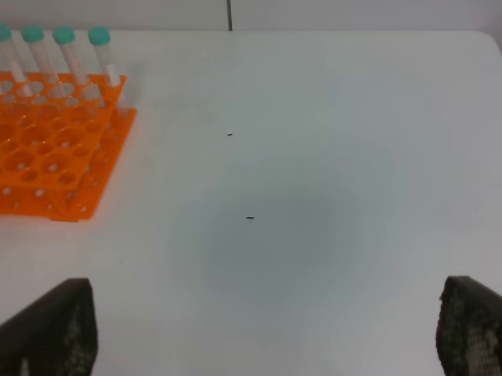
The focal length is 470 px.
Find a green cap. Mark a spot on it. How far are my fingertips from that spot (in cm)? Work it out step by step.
Where the fingertips would meet: at (267, 312), depth ≈ 12.0 cm
Green cap: at (98, 34), depth ≈ 49.6 cm
Forward = object depth − fingertip depth = 49.6 − 12.0 = 37.6 cm
Right of the fingertips ≈ -16.1 cm
Down from the fingertips ≈ -19.3 cm
Straight-line distance = √(forward² + right² + down²) = √(37.6² + (-16.1)² + (-19.3)²) = 45.2 cm
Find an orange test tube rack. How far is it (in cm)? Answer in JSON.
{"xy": [61, 144], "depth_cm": 48.2}
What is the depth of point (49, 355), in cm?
9.3
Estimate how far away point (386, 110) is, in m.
0.56
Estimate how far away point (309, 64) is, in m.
0.63
